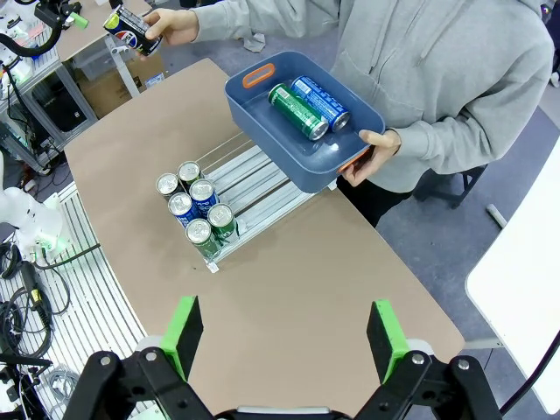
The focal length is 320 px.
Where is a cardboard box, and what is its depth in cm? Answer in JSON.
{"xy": [106, 92], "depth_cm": 179.4}
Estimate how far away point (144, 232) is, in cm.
76.1
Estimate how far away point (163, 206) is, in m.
0.79
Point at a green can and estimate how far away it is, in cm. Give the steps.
Location: (304, 117)
Endpoints: (290, 120), (305, 103)
Size in the image = √((305 - 290)² + (120 - 103)²) = 23 px
Physical size ≈ 4.6 cm
Depth = focal length · physical size / size in the image = 320 · 4.6 / 23 = 64.0 cm
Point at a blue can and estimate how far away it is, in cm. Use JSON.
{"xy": [304, 87], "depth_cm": 60.8}
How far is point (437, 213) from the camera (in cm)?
176.3
